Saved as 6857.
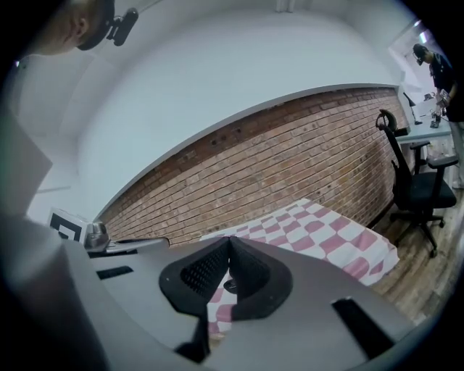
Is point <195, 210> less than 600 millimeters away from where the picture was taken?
No.

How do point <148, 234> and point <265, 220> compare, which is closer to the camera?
point <265, 220>

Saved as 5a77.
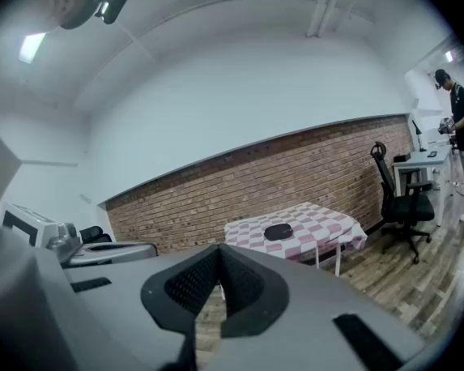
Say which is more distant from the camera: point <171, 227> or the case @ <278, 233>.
point <171, 227>

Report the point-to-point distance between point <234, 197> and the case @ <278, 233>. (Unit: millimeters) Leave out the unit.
592

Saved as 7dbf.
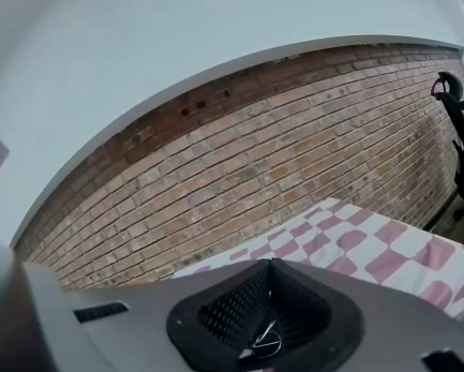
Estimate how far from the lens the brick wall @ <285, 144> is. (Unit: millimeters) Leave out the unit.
653

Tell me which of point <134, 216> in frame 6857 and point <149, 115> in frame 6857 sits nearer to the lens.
point <149, 115> in frame 6857

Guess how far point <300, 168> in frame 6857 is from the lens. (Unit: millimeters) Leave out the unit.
689

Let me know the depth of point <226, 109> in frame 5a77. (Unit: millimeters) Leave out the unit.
1033

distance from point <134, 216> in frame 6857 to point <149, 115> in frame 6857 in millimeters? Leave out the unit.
1007

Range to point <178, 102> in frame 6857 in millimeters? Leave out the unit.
607

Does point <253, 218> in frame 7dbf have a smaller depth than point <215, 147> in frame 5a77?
Yes.

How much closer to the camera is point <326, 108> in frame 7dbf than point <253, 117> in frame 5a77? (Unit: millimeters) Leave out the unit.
399

